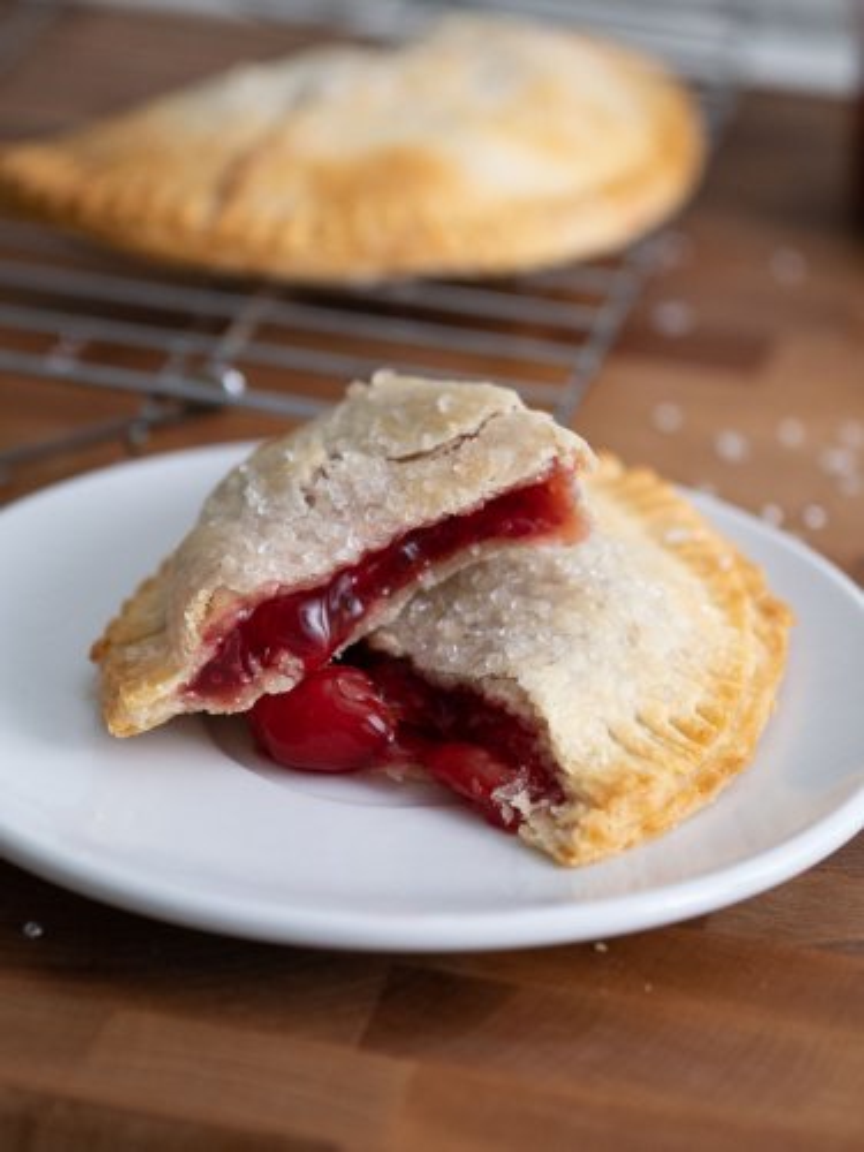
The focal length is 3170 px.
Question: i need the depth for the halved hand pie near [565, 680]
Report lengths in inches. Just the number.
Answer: 20.7

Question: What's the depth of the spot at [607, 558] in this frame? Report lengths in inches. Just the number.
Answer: 21.8

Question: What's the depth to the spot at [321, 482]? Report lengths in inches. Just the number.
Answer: 21.4

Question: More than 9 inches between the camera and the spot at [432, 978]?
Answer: yes

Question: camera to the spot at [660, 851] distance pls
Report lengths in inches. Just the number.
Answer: 19.9

